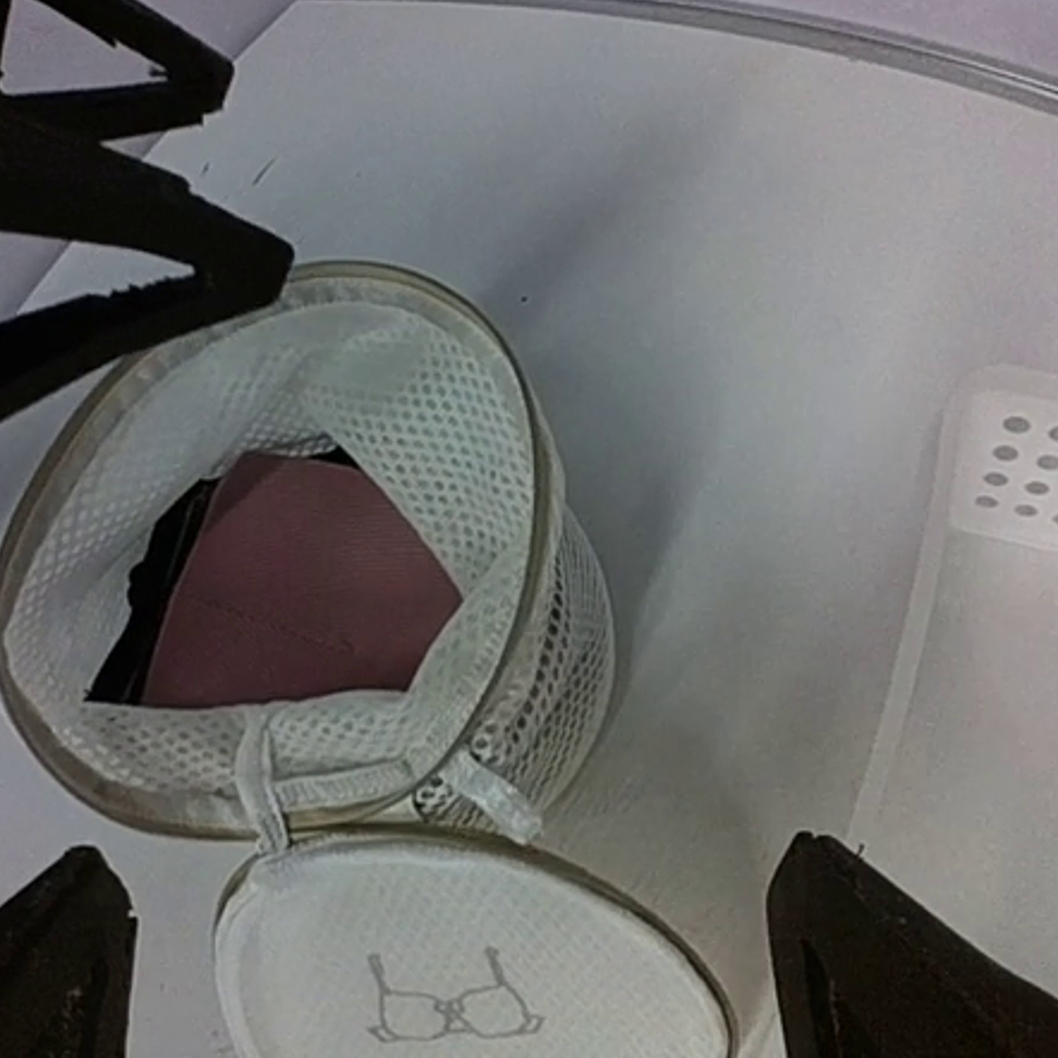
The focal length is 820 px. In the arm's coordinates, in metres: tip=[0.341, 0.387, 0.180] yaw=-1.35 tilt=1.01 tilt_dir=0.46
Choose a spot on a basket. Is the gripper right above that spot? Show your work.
Basket: pixel (367, 362)
Going straight down, the gripper lands at: (618, 897)
Gap right in the image ≈ -0.053 m
Gap up in the image ≈ 0.148 m
Image right, in the arm's axes = (cos(yaw), sin(yaw)) = (cos(-1.35), sin(-1.35)) = (0.219, -0.976)
Image up, in the arm's axes = (-sin(yaw), cos(yaw)) = (0.976, 0.219)
Move = gap right * image right + gap up * image up = -0.053 * (0.219, -0.976) + 0.148 * (0.976, 0.219) = (0.133, 0.084) m
Goal = tip + move = (0.341, 0.387) + (0.133, 0.084) = (0.474, 0.471) m
Distance to move = sqrt(0.133^2 + 0.084^2) = 0.157 m
Lined up (within 0.02 m)? 0.157 >= 0.02, so no
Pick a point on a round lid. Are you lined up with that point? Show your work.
Round lid: pixel (388, 944)
Going straight down, the gripper lands at: (618, 897)
Gap right in the image ≈ -0.069 m
Gap up in the image ≈ -0.012 m
Image right, in the arm's axes = (cos(yaw), sin(yaw)) = (cos(-1.35), sin(-1.35)) = (0.219, -0.976)
Image up, in the arm's axes = (-sin(yaw), cos(yaw)) = (0.976, 0.219)
Move = gap right * image right + gap up * image up = -0.069 * (0.219, -0.976) + (-0.012) * (0.976, 0.219) = (-0.027, 0.065) m
Goal = tip + move = (0.341, 0.387) + (-0.027, 0.065) = (0.314, 0.452) m
Distance to move = sqrt((-0.027)^2 + 0.065^2) = 0.070 m
Lined up (within 0.02 m)? 0.070 >= 0.02, so no
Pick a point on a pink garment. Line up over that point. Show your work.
Pink garment: pixel (309, 592)
Going straight down, the gripper lands at: (618, 897)
Gap right in the image ≈ -0.089 m
Gap up in the image ≈ 0.096 m
Image right, in the arm's axes = (cos(yaw), sin(yaw)) = (cos(-1.35), sin(-1.35)) = (0.219, -0.976)
Image up, in the arm's axes = (-sin(yaw), cos(yaw)) = (0.976, 0.219)
Move = gap right * image right + gap up * image up = -0.089 * (0.219, -0.976) + 0.096 * (0.976, 0.219) = (0.074, 0.108) m
Goal = tip + move = (0.341, 0.387) + (0.074, 0.108) = (0.415, 0.495) m
Distance to move = sqrt(0.074^2 + 0.108^2) = 0.131 m
Lined up before the move (within 0.02 m)? 0.131 >= 0.02, so no
